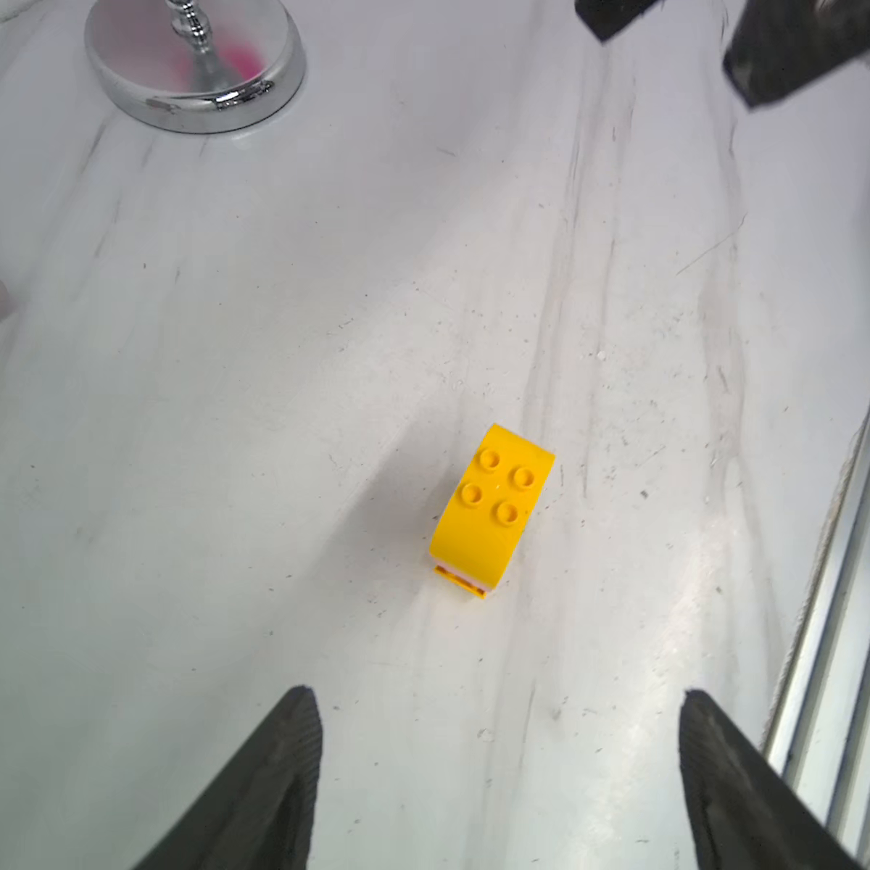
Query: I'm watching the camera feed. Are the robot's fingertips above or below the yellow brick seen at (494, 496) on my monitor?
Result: Below.
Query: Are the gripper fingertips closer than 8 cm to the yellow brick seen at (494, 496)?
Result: No.
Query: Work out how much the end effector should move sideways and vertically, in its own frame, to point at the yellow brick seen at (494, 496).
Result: 0.5 cm to the left / 2.2 cm down.
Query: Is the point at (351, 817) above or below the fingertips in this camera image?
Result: Below.
